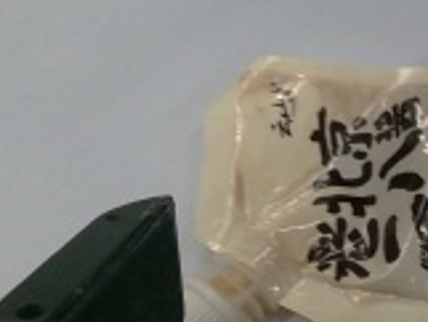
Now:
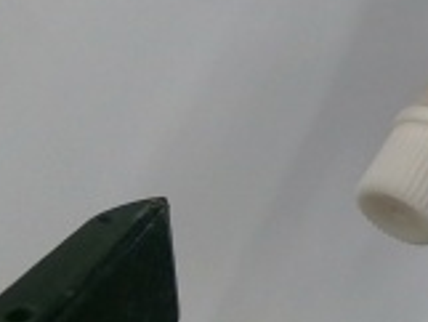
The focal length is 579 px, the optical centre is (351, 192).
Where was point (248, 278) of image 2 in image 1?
[76, 210]
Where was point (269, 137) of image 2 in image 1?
[194, 60]
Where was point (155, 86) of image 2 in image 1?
out of view
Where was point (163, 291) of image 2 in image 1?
on the gripper
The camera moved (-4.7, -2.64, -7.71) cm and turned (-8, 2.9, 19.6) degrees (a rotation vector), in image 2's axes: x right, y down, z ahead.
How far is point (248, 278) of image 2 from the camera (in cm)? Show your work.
In image 1: (76, 210)
Lens distortion: small
Corrected for the turn = (76, 210) rotated by (8, -2.9, -19.6) degrees = (50, 228)
Parallax in x = 50 − 248 = -198 px
Pixels from centre = 50 − 351 = -301 px
Depth = (focal length × move right − pixels from centre × move ahead) ÷ parallax = (579 × (-4.7) − (-301) × (-7.71)) ÷ (-198) = (-2721.3 − 2320.71) ÷ (-198) = -5042.01 ÷ (-198) = 25.5 cm
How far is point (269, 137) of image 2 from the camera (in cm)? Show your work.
In image 1: (194, 60)
Lens distortion: small
Corrected for the turn = (194, 60) rotated by (8, -2.9, -19.6) degrees = (105, 40)
Parallax in x = 105 − 269 = -164 px
Pixels from centre = 105 − 351 = -246 px
Depth = (focal length × move right − pixels from centre × move ahead) ÷ parallax = (579 × (-4.7) − (-246) × (-7.71)) ÷ (-164) = (-2721.3 − 1896.66) ÷ (-164) = -4617.96 ÷ (-164) = 28.2 cm
